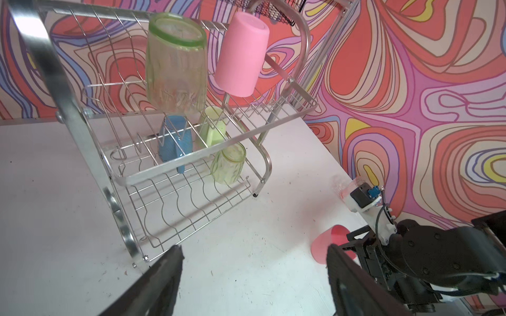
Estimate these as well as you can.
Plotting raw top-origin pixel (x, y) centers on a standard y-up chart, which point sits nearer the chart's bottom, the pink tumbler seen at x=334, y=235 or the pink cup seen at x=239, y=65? The pink cup.
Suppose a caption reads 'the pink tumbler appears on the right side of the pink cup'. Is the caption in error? No.
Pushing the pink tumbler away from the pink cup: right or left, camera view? Right.
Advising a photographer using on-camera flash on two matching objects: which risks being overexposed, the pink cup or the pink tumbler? The pink cup.
